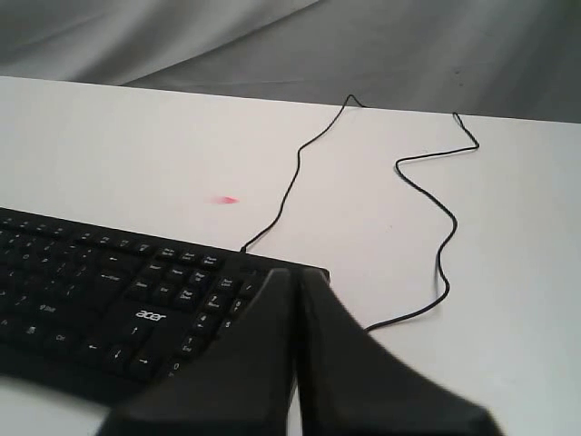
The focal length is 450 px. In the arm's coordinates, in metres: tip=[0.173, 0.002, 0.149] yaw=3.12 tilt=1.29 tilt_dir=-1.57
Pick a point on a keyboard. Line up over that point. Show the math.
Keyboard: at (119, 294)
Where the gripper would land: below the picture
Offset right in the picture ≈ -0.131 m
Offset up in the picture ≈ 0.148 m
Picture right, in the arm's axes = (cos(yaw), sin(yaw)) = (cos(3.12), sin(3.12)) = (-1.000, 0.022)
Picture up, in the arm's axes = (-sin(yaw), cos(yaw)) = (-0.022, -1.000)
Move = offset right × picture right + offset up × picture up = -0.131 × (-1.000, 0.022) + 0.148 × (-0.022, -1.000) = (0.128, -0.151) m
Goal = tip + move = (0.173, 0.002) + (0.128, -0.151) = (0.301, -0.149) m
Length of the move = √(0.128² + (-0.151)²) = 0.198 m
Lined up before the move (within 0.02 m)? 0.198 ≥ 0.02, so no
